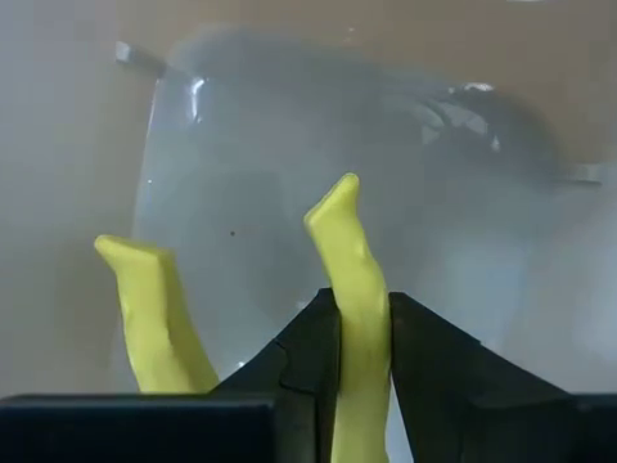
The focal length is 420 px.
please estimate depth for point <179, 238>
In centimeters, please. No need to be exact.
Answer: ~14 cm
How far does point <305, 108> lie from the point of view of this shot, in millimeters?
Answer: ~125 mm
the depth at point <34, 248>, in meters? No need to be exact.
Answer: ~0.15 m
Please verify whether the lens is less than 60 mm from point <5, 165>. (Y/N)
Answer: N
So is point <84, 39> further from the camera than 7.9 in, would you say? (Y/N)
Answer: N
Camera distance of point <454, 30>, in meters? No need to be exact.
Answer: ~0.12 m
